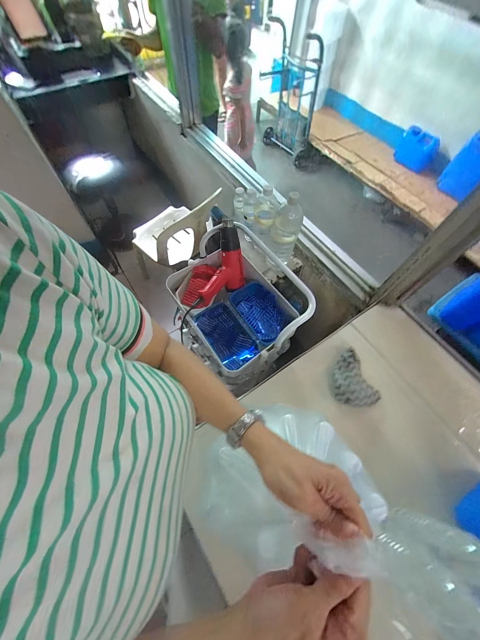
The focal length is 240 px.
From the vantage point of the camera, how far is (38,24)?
1.47 m

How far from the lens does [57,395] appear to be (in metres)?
0.16

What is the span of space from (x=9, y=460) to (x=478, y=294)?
2.15m

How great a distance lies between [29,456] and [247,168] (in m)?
1.31

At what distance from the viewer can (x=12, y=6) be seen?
144.6 centimetres

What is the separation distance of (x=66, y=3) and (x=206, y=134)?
1.20 m

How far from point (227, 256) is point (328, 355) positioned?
445 mm

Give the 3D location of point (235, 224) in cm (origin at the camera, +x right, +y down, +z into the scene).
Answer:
(-1.5, -32.2, 81.6)

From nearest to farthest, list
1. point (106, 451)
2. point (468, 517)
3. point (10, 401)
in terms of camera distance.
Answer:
point (10, 401) → point (106, 451) → point (468, 517)

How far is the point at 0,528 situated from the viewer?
0.424ft

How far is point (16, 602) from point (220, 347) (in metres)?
0.67

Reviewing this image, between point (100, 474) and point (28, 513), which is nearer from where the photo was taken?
point (28, 513)

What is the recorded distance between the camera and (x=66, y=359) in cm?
16.8

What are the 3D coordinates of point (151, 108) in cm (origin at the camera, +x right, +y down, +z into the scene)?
(-55.4, -132.0, 151.0)

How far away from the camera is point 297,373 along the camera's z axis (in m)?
0.65

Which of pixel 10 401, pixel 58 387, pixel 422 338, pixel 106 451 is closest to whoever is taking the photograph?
pixel 10 401

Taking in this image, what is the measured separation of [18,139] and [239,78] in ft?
4.46

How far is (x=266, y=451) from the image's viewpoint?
0.797 ft

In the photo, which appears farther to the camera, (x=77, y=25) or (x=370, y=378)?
(x=77, y=25)

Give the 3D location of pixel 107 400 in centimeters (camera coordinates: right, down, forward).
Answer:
(-10.4, 6.3, 19.0)

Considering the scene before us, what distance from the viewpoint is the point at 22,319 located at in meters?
0.15

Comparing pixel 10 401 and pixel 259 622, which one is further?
pixel 259 622

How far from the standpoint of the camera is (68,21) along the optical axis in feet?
4.81
